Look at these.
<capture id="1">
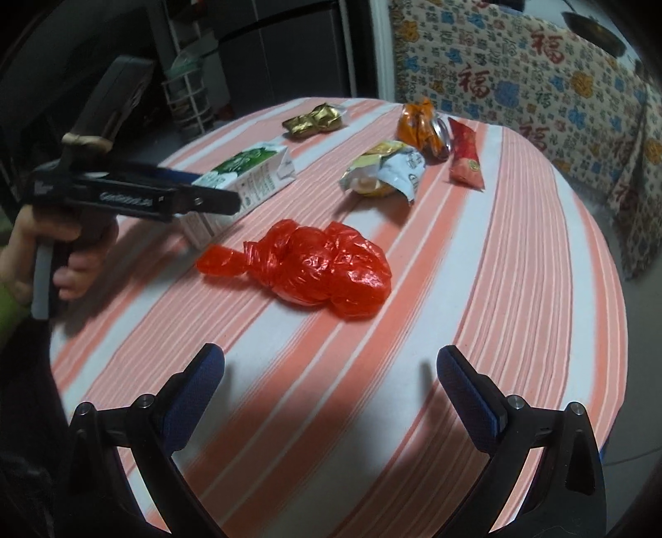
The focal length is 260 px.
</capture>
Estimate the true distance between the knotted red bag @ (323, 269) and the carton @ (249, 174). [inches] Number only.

5

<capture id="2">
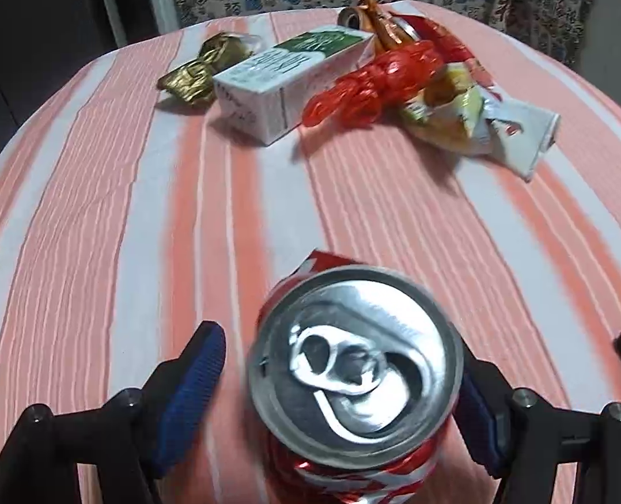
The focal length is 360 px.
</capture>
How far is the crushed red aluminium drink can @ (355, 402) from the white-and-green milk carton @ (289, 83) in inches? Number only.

7

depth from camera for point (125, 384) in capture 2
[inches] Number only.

5

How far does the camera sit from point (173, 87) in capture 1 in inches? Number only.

48

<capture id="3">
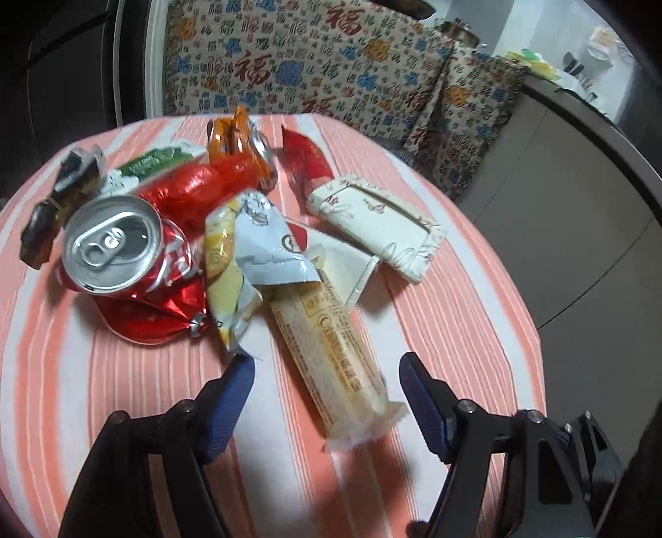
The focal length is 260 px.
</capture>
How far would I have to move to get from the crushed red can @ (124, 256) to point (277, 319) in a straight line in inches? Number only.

3

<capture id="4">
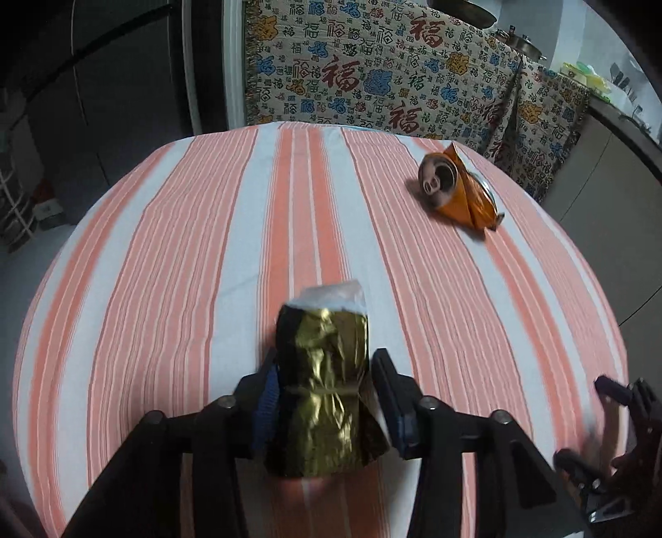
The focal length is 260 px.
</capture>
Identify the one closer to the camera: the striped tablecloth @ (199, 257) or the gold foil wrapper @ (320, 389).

gold foil wrapper

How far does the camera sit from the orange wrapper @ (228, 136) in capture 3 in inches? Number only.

7

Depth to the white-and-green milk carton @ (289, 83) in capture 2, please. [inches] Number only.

8

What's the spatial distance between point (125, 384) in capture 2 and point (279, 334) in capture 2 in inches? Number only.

4

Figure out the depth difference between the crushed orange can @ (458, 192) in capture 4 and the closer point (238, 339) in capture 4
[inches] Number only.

2

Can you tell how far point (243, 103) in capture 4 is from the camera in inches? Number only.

25

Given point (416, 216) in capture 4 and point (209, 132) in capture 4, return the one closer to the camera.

point (416, 216) in capture 4

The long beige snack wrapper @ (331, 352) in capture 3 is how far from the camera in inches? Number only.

4

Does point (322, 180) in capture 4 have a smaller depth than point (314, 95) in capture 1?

Yep

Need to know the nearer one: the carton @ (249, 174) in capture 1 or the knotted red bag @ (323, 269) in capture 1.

knotted red bag

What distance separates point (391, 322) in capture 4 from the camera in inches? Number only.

6

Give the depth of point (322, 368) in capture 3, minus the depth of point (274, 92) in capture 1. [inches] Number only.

-35

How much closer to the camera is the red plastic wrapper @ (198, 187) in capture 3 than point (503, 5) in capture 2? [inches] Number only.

23

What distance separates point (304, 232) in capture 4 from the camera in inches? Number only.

7

